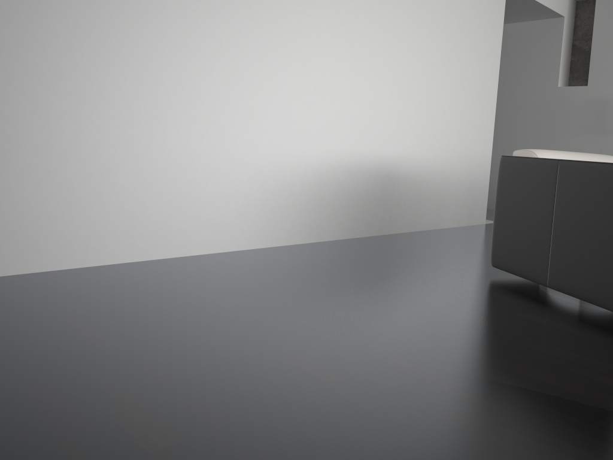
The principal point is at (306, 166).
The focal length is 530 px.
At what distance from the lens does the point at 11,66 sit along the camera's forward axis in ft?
7.09

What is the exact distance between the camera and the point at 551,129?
5.99m

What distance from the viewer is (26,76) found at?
2.20m

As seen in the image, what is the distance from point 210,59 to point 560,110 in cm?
458

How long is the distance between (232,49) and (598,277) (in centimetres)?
209

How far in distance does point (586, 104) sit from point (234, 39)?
14.6 feet

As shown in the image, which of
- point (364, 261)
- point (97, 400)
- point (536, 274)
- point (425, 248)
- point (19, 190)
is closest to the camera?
point (97, 400)

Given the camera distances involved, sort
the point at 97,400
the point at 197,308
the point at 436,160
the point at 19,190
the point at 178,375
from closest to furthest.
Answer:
the point at 97,400
the point at 178,375
the point at 197,308
the point at 19,190
the point at 436,160

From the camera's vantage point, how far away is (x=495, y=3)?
4815mm

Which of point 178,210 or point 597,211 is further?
point 178,210

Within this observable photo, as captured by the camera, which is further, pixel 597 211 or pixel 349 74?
pixel 349 74

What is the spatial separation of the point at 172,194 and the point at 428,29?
8.17 feet

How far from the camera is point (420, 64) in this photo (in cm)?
410

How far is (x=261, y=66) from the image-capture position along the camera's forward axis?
3.04 metres

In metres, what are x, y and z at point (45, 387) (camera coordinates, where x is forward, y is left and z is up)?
(1.31, 0.65, -0.55)

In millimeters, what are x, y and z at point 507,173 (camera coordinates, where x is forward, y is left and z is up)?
(2789, -1066, -35)

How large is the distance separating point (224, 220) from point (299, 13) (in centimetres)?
132

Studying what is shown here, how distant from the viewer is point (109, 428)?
1146 mm

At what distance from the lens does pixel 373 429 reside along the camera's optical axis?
4.01ft

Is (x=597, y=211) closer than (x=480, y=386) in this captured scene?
No

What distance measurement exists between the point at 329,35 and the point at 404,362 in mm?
2299

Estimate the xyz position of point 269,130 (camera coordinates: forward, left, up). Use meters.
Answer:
(3.12, 0.22, 0.22)

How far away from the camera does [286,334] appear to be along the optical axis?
1.78 m
